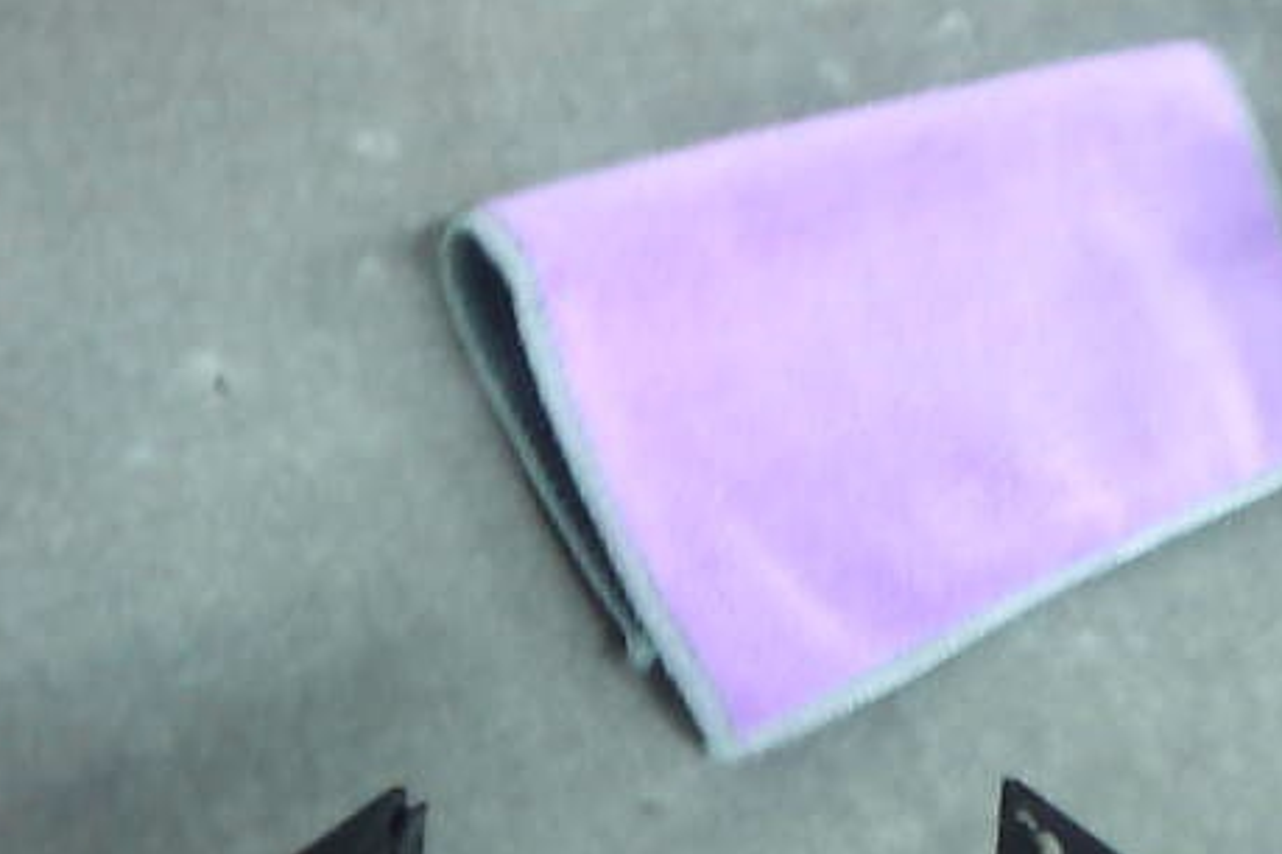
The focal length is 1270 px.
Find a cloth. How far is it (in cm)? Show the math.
Location: (909, 358)
Edges: (801, 121), (1041, 601)
Size in pixels = sqrt((1041 - 801)**2 + (601 - 121)**2) = 537 px
True size ~ 13.3 cm
Distance from the camera = focal length * true size / size in pixels = 1270 * 13.3 / 537 = 31.5 cm
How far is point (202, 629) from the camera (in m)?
0.244
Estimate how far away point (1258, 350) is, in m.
0.364
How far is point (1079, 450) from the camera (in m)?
0.327
